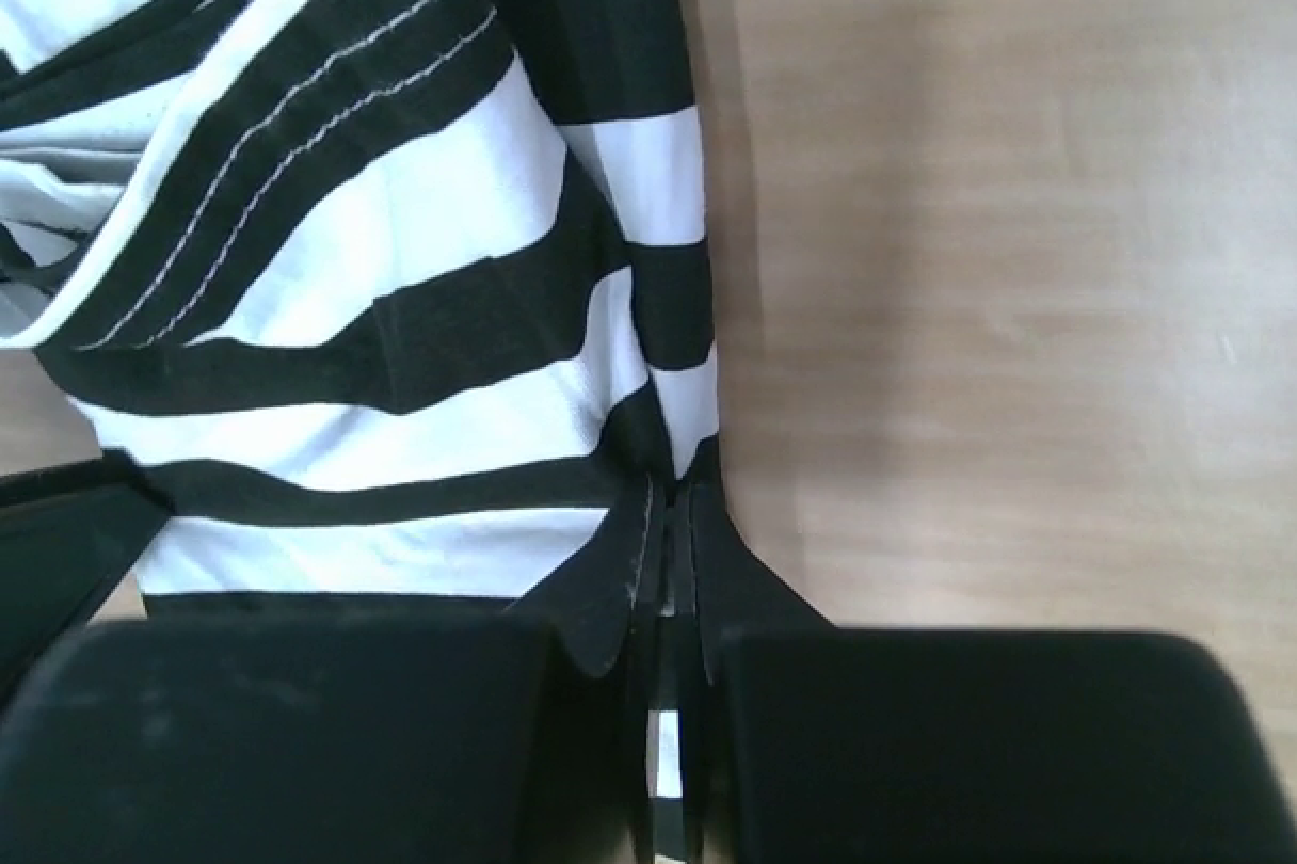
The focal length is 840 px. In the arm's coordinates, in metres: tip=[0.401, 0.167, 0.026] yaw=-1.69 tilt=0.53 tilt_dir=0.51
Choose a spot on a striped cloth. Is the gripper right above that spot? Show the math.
Striped cloth: at (353, 246)
Going straight down, the gripper lands at: (692, 463)
Error right in the image ~ -0.056 m
Error up in the image ~ 0.042 m
Image right, in the arm's axes = (cos(yaw), sin(yaw)) = (cos(-1.69), sin(-1.69)) = (-0.119, -0.993)
Image up, in the arm's axes = (-sin(yaw), cos(yaw)) = (0.993, -0.119)
Move = error right * image right + error up * image up = -0.056 * (-0.119, -0.993) + 0.042 * (0.993, -0.119) = (0.048, 0.051) m
Goal = tip + move = (0.401, 0.167) + (0.048, 0.051) = (0.449, 0.218) m
Distance to move = sqrt(0.048**2 + 0.051**2) = 0.070 m
Lined up (within 0.02 m)? 0.070 >= 0.02, so no
